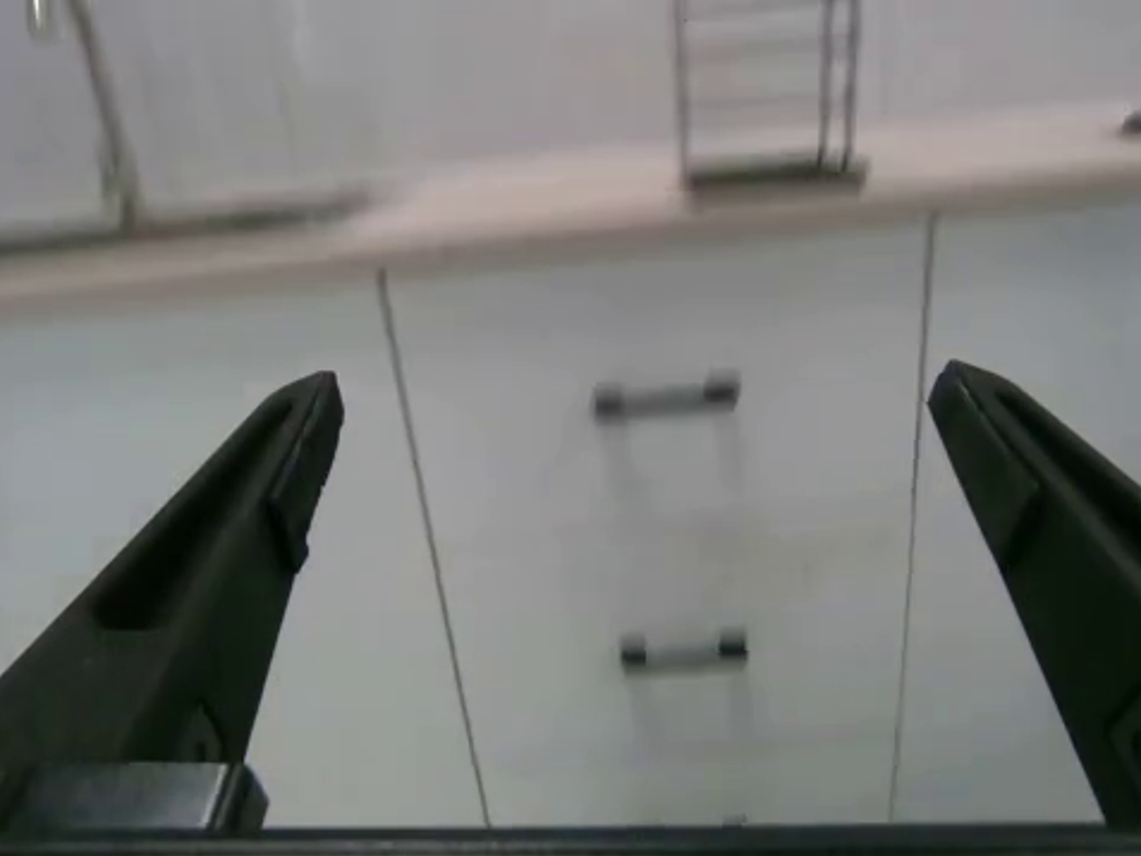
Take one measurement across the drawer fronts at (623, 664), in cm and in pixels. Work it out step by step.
True size ~ 36.7 cm
Edges: (465, 676), (900, 645)
Size in pixels = sqrt((900 - 465)**2 + (676 - 645)**2) = 436 px
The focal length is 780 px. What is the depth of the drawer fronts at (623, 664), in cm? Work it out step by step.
Distance from the camera = focal length * true size / size in pixels = 780 * 36.7 / 436 = 65.7 cm
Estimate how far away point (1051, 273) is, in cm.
54.8
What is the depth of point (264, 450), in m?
0.109
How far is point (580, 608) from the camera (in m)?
0.628
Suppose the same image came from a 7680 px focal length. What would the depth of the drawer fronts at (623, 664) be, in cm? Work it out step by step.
Distance from the camera = focal length * true size / size in pixels = 7680 * 36.7 / 436 = 646.5 cm
